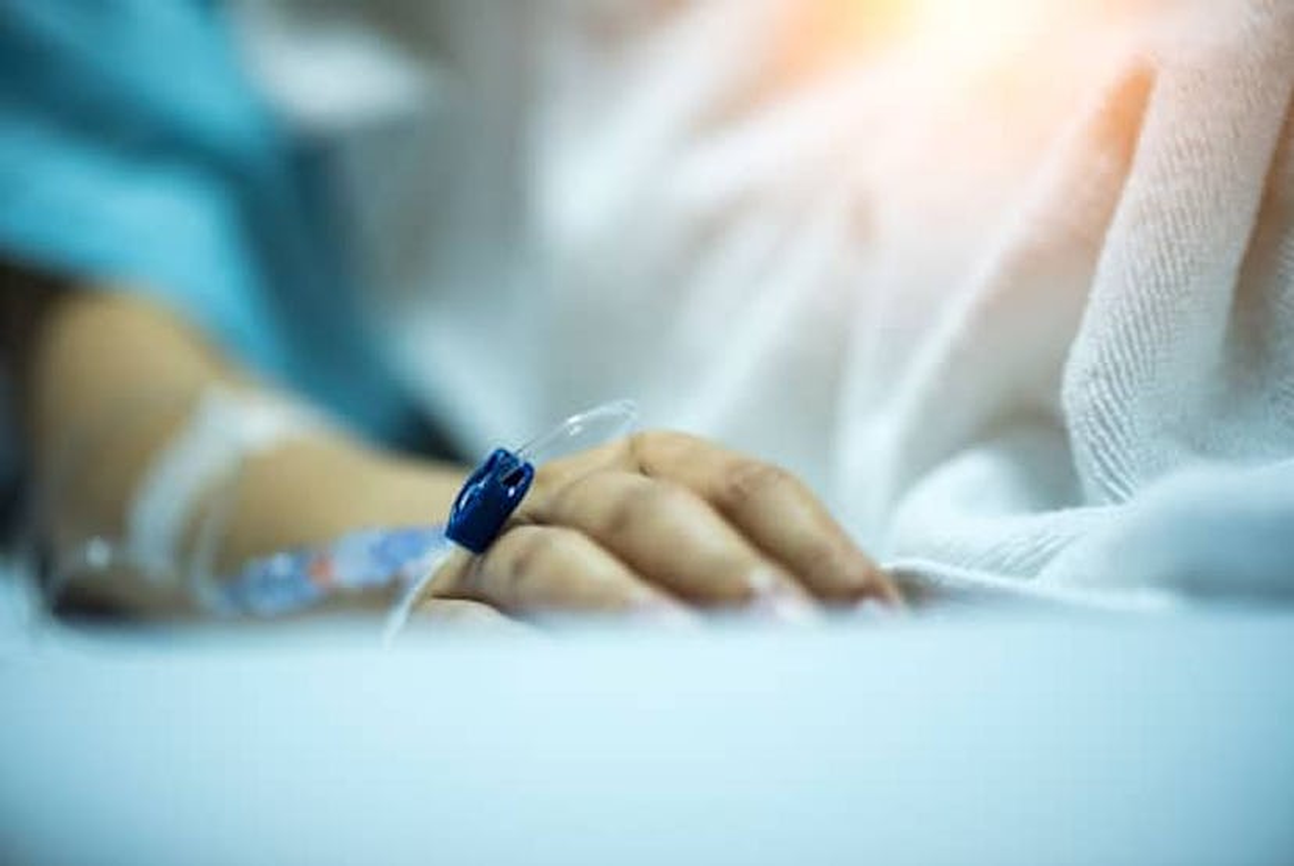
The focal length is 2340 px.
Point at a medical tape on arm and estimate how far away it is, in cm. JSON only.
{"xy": [203, 468], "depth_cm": 77.4}
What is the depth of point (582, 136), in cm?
79.8
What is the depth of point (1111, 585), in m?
0.43
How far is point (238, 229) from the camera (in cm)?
92.1
